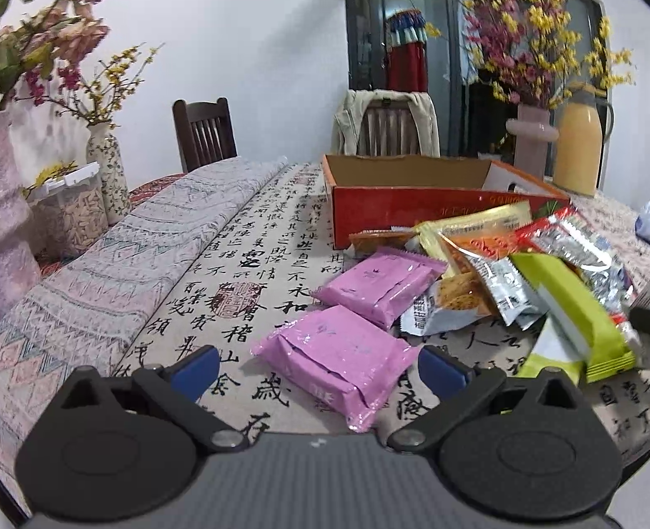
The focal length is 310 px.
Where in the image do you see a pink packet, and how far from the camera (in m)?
(337, 361), 0.175 m

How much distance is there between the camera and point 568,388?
0.07 m

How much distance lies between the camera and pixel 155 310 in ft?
0.82

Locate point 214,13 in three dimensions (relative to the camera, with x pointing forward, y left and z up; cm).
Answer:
(98.3, 48.3, 111.5)

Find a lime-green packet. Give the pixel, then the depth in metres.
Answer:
(574, 315), 0.166 metres

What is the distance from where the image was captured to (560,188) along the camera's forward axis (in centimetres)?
65.4

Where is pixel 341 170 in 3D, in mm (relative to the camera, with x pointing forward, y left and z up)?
(518, -29, 162)

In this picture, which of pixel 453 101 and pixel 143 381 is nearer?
pixel 143 381

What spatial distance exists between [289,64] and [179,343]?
196.3 cm

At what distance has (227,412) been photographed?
0.545 feet

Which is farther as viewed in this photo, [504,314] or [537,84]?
[537,84]

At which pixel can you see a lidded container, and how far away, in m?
(66, 211), 0.330 m

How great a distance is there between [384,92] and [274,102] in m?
0.74

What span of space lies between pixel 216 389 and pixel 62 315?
0.673 ft

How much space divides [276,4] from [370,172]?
1788mm

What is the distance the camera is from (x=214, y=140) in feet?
3.69

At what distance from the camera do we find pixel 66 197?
0.33 m

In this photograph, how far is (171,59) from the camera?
0.77m

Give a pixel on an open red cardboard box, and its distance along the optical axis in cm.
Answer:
(428, 202), 31.4 cm

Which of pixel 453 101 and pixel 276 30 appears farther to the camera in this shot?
pixel 453 101

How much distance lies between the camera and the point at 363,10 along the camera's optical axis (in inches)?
63.60
